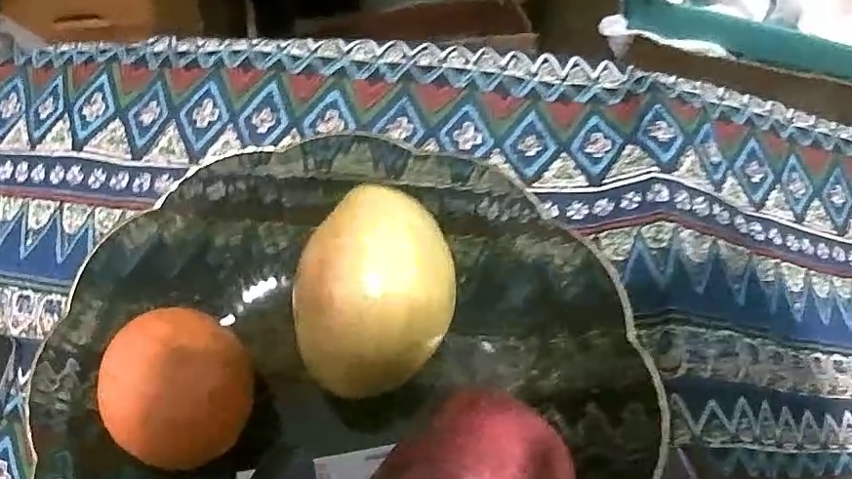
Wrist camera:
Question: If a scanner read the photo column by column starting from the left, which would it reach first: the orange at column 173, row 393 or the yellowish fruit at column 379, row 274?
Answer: The orange

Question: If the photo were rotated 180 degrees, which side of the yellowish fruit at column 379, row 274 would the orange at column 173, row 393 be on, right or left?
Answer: Right

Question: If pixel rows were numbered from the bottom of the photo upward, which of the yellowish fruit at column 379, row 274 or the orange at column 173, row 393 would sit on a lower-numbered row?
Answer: The orange

